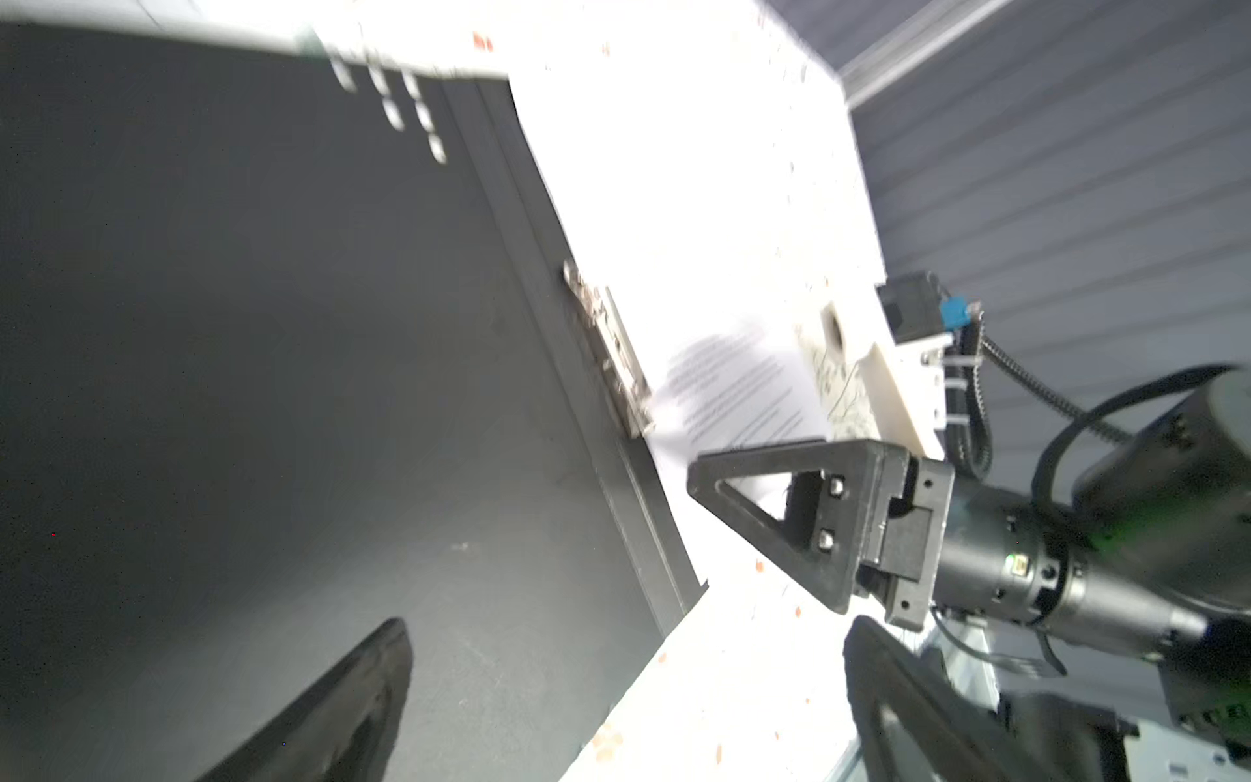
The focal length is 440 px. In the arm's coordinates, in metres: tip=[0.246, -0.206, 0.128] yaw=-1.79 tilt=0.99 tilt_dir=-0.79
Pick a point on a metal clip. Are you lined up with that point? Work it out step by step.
Metal clip: at (610, 343)
Where the gripper would land, going straight down: (447, 600)
Offset right in the picture ≈ 0.078 m
Offset up in the picture ≈ 0.123 m
Picture right, in the arm's axes = (cos(yaw), sin(yaw)) = (cos(-1.79), sin(-1.79)) = (-0.217, -0.976)
Picture up, in the arm's axes = (-sin(yaw), cos(yaw)) = (0.976, -0.217)
Move = offset right × picture right + offset up × picture up = 0.078 × (-0.217, -0.976) + 0.123 × (0.976, -0.217) = (0.103, -0.103) m
Target = tip + move = (0.246, -0.206) + (0.103, -0.103) = (0.349, -0.309) m
Length of the move = √(0.103² + (-0.103)²) = 0.146 m
Lined up (within 0.02 m)? 0.146 ≥ 0.02, so no
